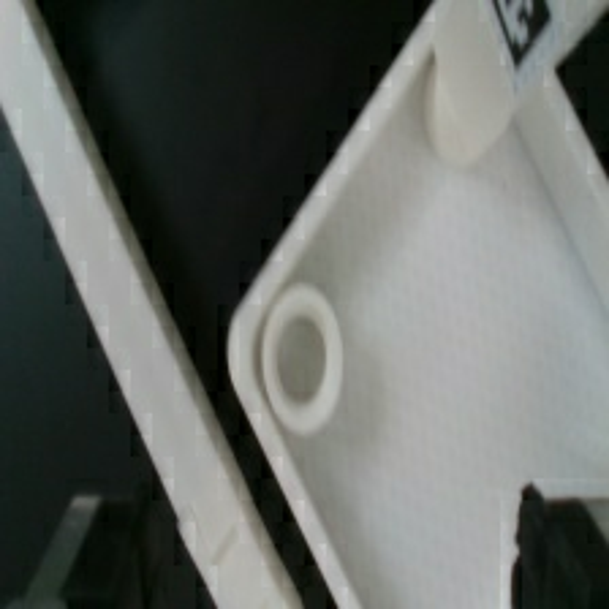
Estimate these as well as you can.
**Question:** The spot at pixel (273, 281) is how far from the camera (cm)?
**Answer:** 19.1 cm

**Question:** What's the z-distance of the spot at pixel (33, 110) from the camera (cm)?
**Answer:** 18.4 cm

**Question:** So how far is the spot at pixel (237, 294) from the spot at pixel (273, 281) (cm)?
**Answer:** 2.6 cm

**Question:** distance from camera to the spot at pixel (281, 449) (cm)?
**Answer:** 18.2 cm

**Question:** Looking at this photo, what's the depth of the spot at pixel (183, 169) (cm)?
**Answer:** 21.1 cm

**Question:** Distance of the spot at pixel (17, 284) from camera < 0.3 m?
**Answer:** yes

